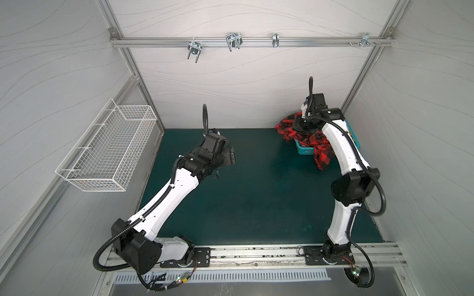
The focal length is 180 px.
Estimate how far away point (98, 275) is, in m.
0.709
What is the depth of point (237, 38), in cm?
78.0
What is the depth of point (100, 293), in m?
0.678
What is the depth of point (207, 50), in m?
0.869
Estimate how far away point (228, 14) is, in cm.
77.3
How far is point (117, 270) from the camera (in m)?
0.431
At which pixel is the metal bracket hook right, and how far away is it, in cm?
(366, 39), 78.7 cm
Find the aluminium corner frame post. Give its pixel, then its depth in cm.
(114, 32), 78.5 cm
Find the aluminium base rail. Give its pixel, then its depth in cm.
(224, 258), 76.1 cm
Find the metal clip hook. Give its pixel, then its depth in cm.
(275, 42), 80.6 cm
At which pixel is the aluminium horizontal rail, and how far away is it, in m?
(116, 41), 0.788 m
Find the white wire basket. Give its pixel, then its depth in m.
(98, 158), 0.674 m
